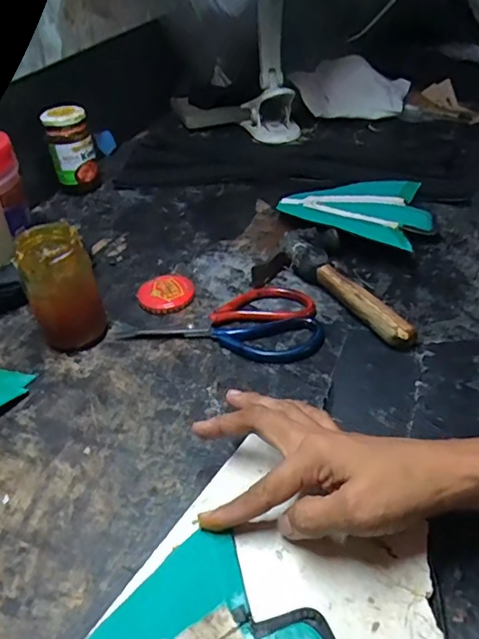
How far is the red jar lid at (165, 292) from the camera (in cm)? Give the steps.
Endpoints: (137, 299), (195, 287)
True size: about 6.3 cm
Size in the image = sqrt((195 - 137)^2 + (299 - 287)^2) = 59 px
Focal length: about 500 px
Depth = focal length * true size / size in the image = 500 * 6.3 / 59 = 53.4 cm
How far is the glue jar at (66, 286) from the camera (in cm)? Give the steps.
Endpoints: (39, 225), (82, 349)
True size: about 12.2 cm
Size in the image = sqrt((82 - 39)^2 + (349 - 225)^2) = 131 px
Depth = focal length * true size / size in the image = 500 * 12.2 / 131 = 46.6 cm
